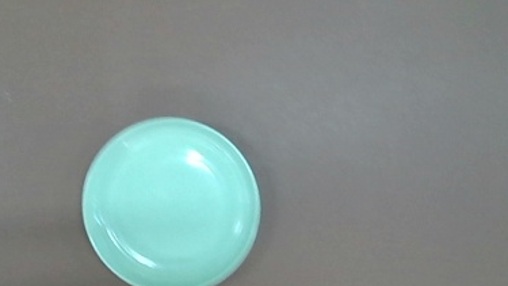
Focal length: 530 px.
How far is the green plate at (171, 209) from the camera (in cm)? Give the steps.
Actual size ≈ 20.2 cm
Edges: (107, 143), (235, 270)
Size in the image = √((235 − 107)² + (270 − 143)²) = 180 px
Distance from the camera = focal length × actual size / size in the image = 530 × 20.2 / 180 = 59.5 cm
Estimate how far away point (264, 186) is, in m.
0.61
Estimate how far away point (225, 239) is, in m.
0.61
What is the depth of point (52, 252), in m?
0.62
